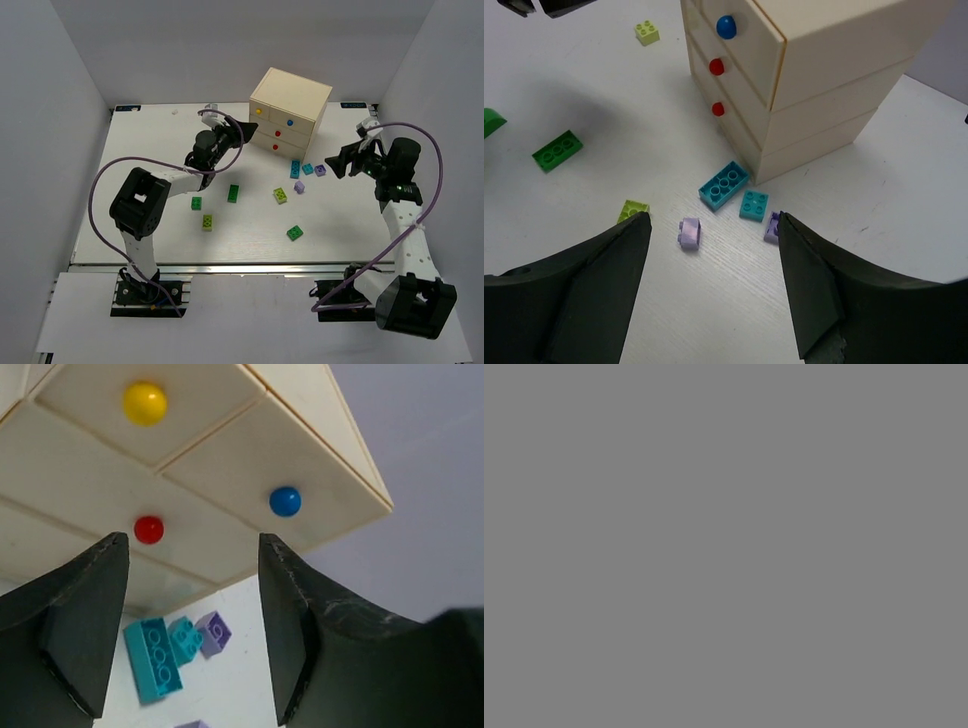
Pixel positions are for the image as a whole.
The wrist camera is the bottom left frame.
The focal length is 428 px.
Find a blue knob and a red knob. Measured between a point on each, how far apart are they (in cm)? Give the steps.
Blue knob: pixel (284, 501), depth ≈ 25.3 cm
Red knob: pixel (149, 529), depth ≈ 27.0 cm
Difference in the image plane ≈ 8.5 cm
Depth difference = 27.0 - 25.3 = 1.7 cm
Straight-line distance = √(difference in the image plane² + depth difference²) = √(8.5² + 1.7²) = 8.7 cm
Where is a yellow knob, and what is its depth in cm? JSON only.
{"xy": [144, 402], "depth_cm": 18.3}
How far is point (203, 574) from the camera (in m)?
0.344
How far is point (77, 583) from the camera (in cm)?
9.5
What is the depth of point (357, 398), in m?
0.665
